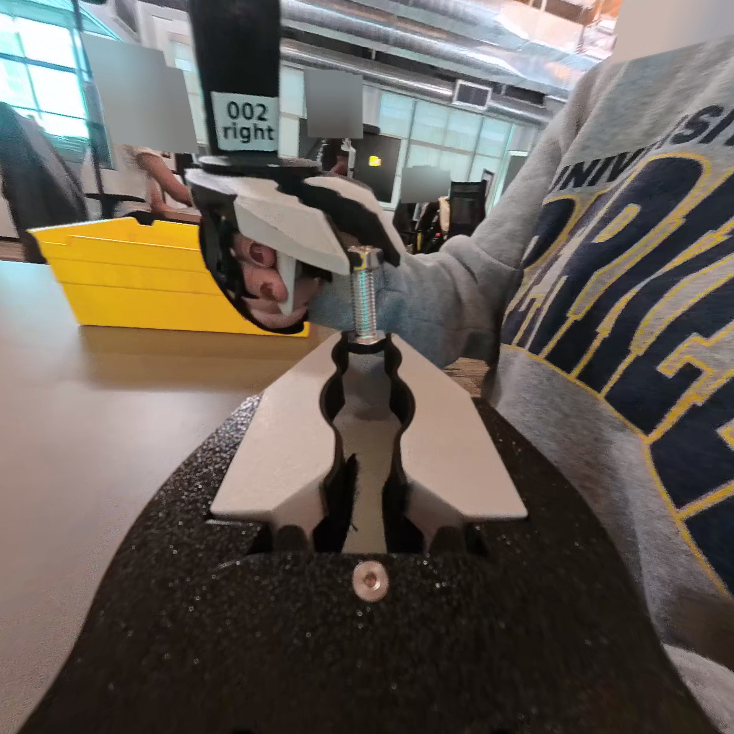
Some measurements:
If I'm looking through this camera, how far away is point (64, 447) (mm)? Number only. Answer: 207
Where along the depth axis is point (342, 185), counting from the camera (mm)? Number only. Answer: 165
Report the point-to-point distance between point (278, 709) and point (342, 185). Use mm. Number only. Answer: 188
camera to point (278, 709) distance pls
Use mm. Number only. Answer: 38
